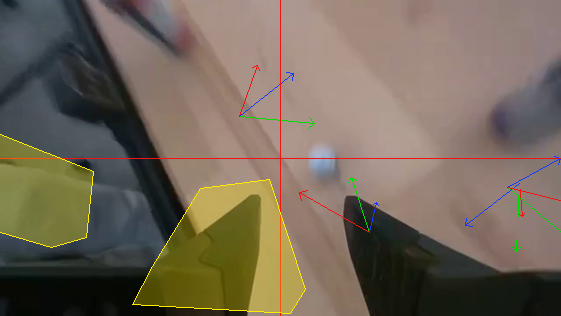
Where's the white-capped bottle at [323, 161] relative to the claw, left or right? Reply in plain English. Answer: With the gripper as reference, the white-capped bottle at [323, 161] sits to the right.
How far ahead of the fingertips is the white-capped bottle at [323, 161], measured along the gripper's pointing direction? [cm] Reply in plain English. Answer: Along where the gripper points, the separation between its tips and the white-capped bottle at [323, 161] is 8.3 centimetres.
